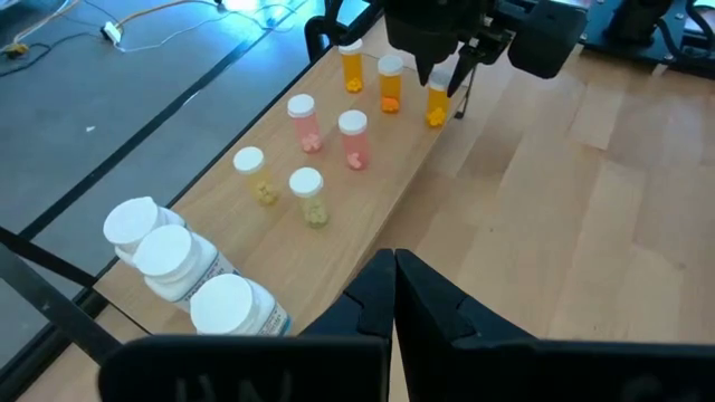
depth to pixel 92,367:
33.6 centimetres.
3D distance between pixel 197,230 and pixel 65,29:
265.7 centimetres.
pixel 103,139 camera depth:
161.5 centimetres.
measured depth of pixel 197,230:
35.6 centimetres.
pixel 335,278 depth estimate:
32.1 centimetres.
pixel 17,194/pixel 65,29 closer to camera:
Pixel 17,194.
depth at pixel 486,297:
35.1 centimetres.
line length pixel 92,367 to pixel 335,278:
24.7 centimetres.
